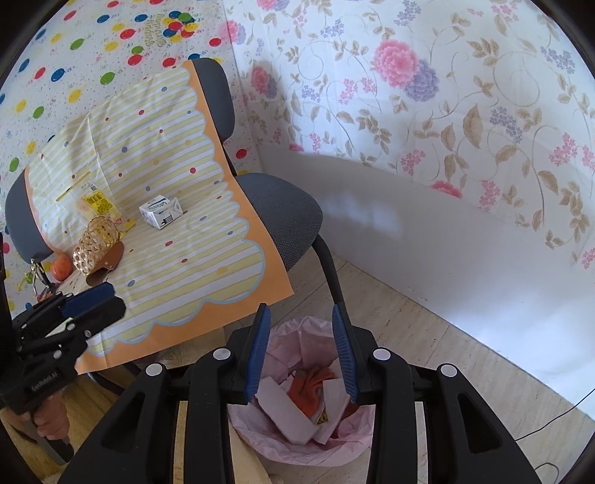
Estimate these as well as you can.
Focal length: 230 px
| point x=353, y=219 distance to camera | 0.72m |
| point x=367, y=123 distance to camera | 0.47m |
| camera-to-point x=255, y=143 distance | 0.87m |
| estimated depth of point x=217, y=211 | 0.39m |
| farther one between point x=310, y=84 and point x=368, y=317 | point x=368, y=317 |
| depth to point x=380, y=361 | 0.07m |
